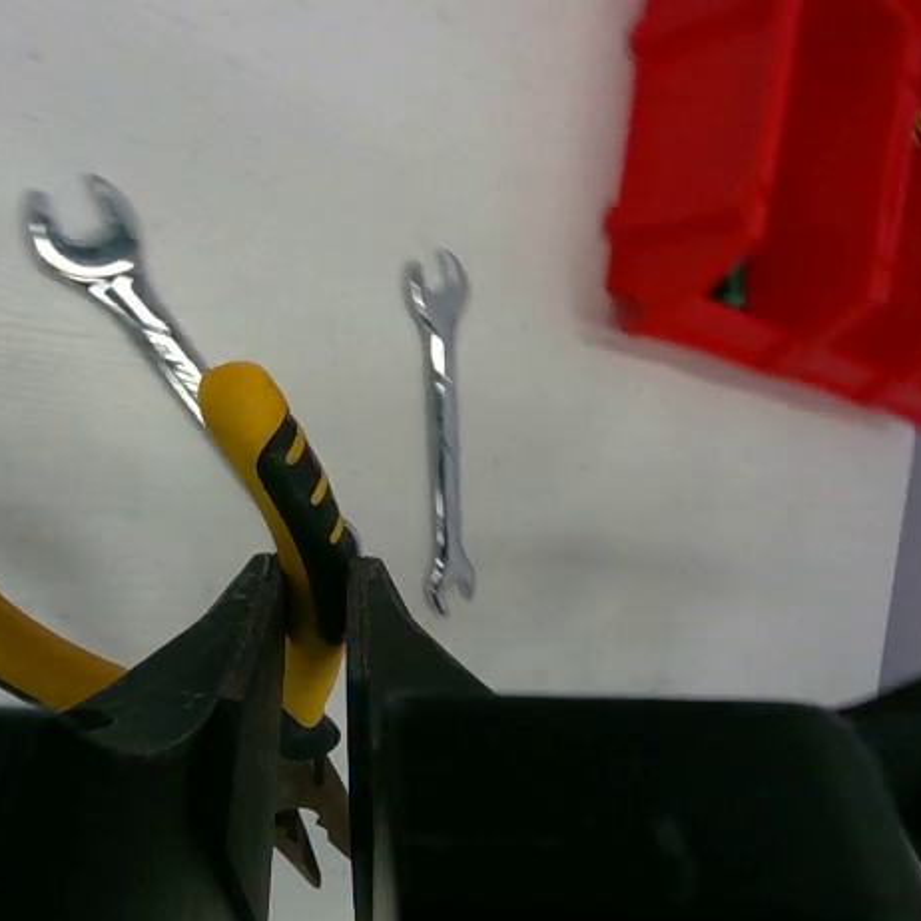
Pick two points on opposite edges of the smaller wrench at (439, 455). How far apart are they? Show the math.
Real span ≈ 13.8 cm
Edges: (436, 290), (443, 614)
Span in the image = √((443 − 436)² + (614 − 290)²) = 324 px
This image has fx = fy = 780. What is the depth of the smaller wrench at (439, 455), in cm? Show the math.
Distance from the camera = focal length × real span / span in the image = 780 × 13.8 / 324 = 33.2 cm
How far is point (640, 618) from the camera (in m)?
0.43
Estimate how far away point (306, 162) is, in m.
0.28
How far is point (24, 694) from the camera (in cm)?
15.0
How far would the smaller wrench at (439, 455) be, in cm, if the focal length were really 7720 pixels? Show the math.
Distance from the camera = focal length × real span / span in the image = 7720 × 13.8 / 324 = 328.8 cm
